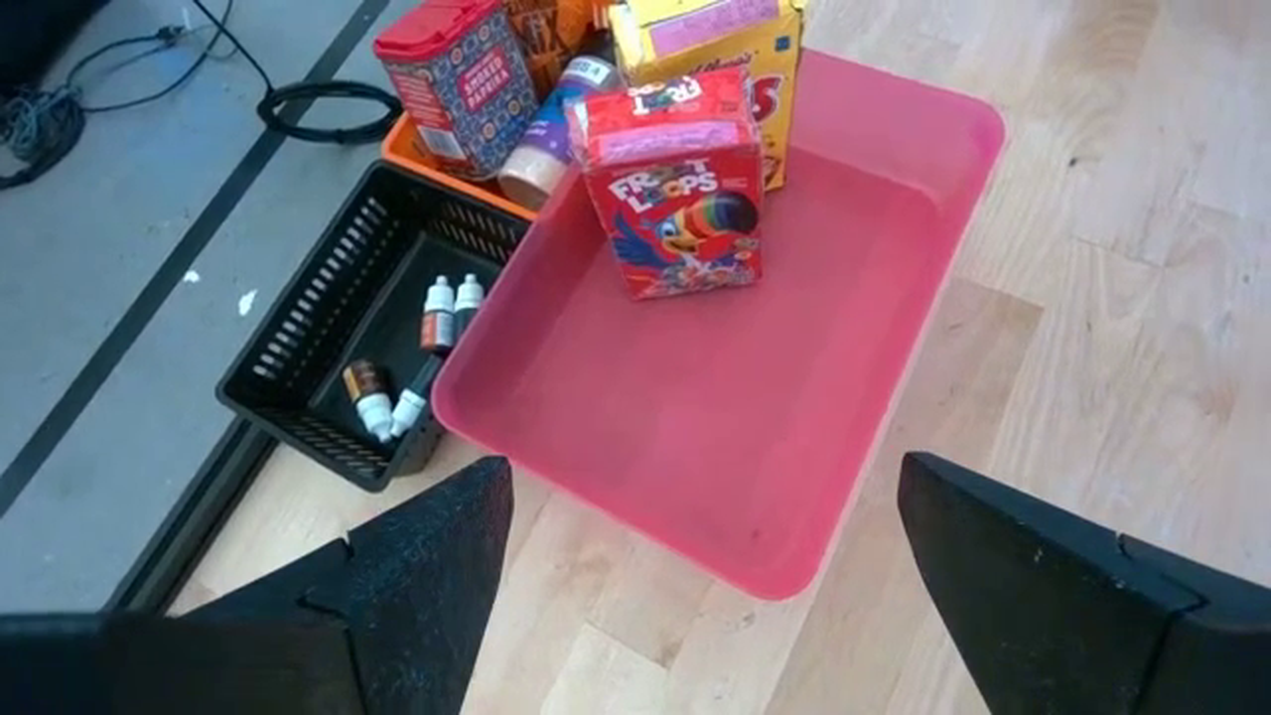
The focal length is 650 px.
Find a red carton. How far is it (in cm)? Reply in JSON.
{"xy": [668, 145], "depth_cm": 24.8}
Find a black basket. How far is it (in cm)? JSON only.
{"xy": [412, 231], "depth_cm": 38.9}
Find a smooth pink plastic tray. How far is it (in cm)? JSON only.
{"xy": [690, 406], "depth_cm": 34.4}
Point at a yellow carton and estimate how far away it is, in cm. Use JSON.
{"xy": [678, 36], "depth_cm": 26.4}
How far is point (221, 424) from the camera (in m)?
1.32
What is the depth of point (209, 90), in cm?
162.5
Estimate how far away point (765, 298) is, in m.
0.36
